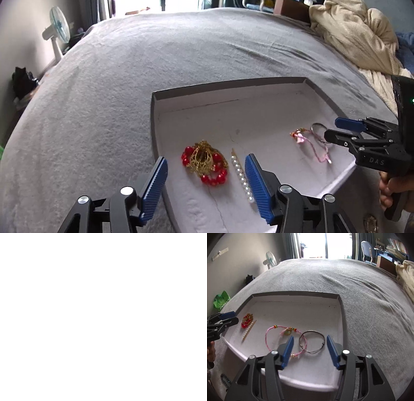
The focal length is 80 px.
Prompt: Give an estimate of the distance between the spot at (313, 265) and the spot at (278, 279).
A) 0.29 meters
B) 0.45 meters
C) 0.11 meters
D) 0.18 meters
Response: A

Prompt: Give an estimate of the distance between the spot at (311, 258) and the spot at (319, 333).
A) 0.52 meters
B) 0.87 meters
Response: B

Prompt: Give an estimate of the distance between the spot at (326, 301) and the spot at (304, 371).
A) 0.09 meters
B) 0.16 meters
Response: B

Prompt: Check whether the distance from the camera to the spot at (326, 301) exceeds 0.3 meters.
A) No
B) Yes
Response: A

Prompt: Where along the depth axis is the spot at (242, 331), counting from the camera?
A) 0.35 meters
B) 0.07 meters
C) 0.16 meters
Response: C

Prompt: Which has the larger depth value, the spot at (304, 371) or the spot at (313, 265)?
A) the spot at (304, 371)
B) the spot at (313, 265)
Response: B

